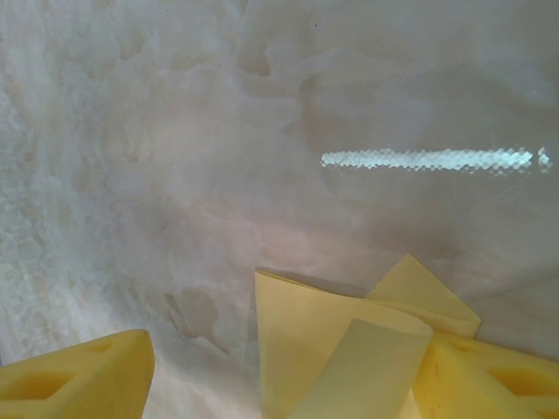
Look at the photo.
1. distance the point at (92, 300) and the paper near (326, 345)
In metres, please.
About 0.187 m.
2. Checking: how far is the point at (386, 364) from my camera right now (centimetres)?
About 8.6 cm.
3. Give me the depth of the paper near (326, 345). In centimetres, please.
About 11.1 cm.
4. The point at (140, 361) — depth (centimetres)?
About 8.6 cm.
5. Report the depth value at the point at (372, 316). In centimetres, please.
About 9.8 cm.
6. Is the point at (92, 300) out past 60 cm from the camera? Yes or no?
No.
